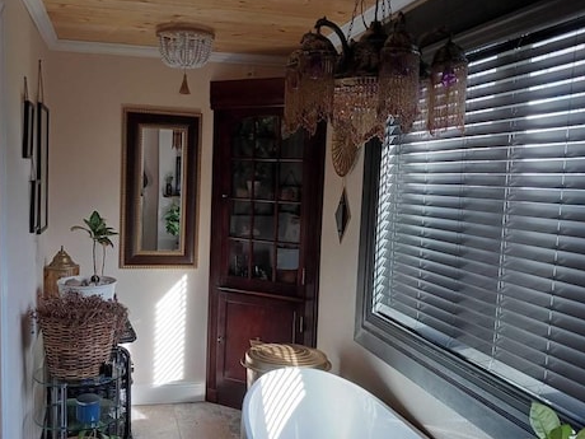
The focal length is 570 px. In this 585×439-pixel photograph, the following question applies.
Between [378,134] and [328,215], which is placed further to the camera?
[328,215]

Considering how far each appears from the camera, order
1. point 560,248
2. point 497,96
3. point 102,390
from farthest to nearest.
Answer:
point 102,390
point 497,96
point 560,248

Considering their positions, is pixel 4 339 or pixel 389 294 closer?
pixel 4 339

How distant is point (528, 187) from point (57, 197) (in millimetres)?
2875

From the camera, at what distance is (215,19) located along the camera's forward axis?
2955 mm

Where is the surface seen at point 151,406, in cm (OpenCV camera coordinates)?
(-97, 130, 390)

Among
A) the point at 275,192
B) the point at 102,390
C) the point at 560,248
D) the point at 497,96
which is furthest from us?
the point at 275,192

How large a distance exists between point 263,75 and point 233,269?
4.36 feet

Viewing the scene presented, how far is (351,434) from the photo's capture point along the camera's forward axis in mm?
2576

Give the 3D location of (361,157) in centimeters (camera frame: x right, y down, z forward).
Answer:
(36, -32, 299)

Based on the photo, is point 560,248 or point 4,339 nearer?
point 560,248

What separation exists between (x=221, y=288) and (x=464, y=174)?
212 cm

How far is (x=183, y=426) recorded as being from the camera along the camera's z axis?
11.8 feet

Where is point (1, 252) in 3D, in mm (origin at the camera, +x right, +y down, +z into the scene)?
(-1038, 118, 2014)

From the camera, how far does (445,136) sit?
2299 millimetres

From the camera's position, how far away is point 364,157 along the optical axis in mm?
2949

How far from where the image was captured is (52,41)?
3446 millimetres

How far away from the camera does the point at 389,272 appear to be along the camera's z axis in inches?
108

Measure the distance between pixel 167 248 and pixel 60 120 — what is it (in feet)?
3.48

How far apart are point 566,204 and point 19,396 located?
221 centimetres

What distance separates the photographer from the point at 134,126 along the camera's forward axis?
3706 millimetres

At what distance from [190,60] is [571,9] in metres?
2.08

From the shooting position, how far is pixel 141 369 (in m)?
3.88
